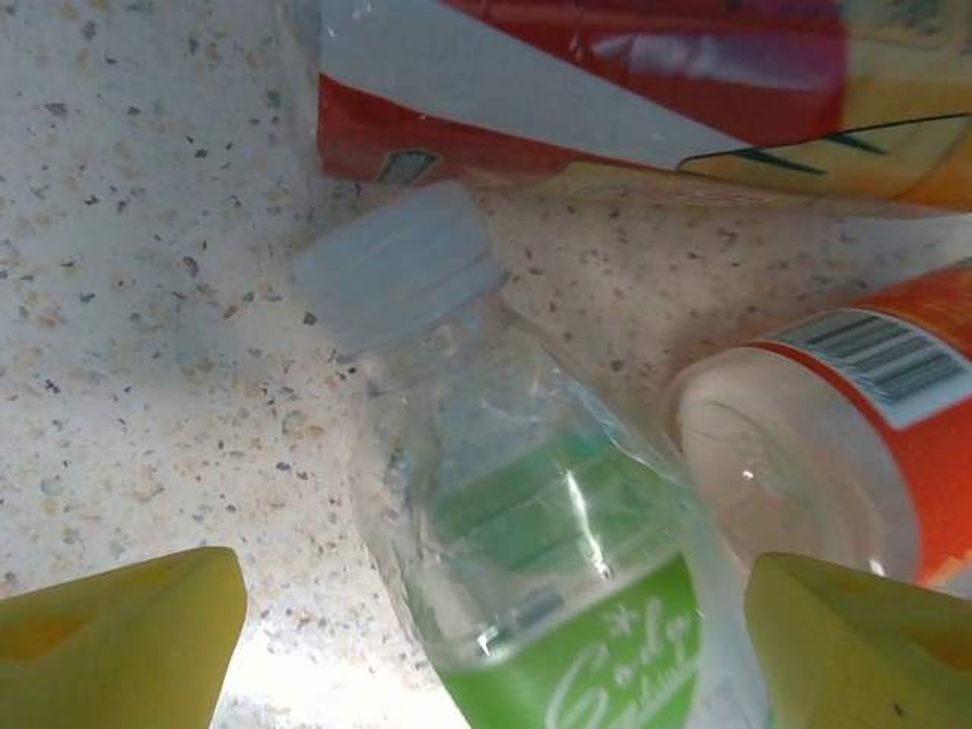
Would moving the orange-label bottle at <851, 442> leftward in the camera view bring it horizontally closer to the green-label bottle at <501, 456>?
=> yes
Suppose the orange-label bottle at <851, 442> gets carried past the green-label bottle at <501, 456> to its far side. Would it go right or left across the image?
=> left
